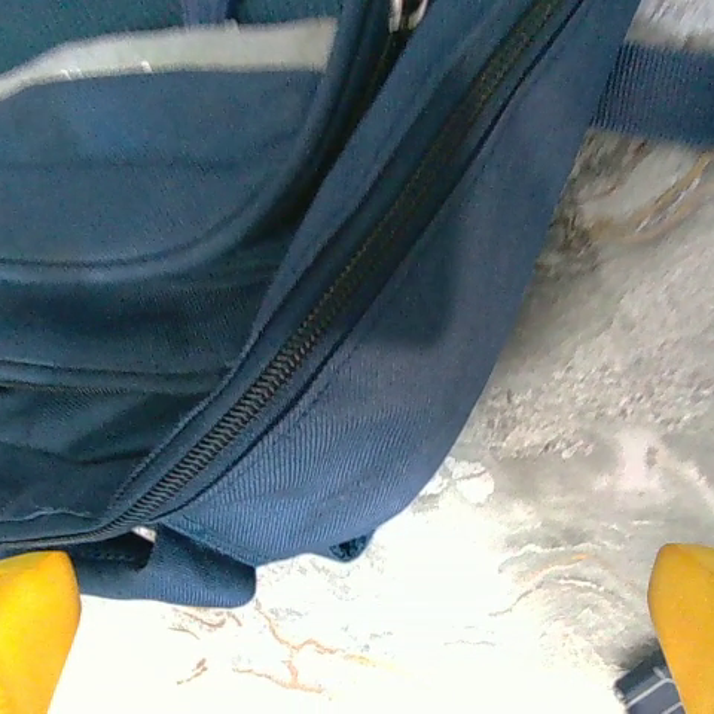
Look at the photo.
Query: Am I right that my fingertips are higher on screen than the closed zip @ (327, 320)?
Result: no
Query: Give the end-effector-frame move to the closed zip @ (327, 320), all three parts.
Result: 0.3 inches to the left, then 1.2 inches up, then 1.3 inches forward
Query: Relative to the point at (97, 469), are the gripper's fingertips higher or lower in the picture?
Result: lower
